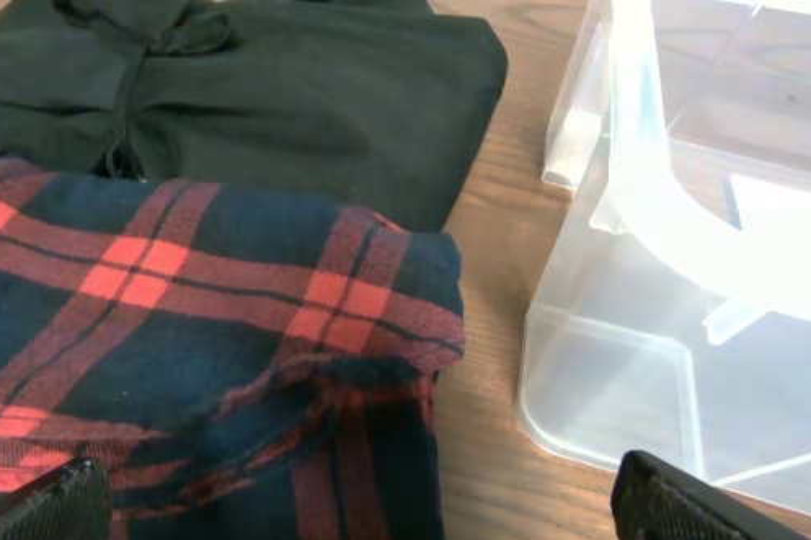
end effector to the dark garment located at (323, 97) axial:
20 cm
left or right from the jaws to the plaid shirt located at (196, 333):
left
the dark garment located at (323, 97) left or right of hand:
left
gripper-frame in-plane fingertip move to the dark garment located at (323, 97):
1 cm left; 5 cm up
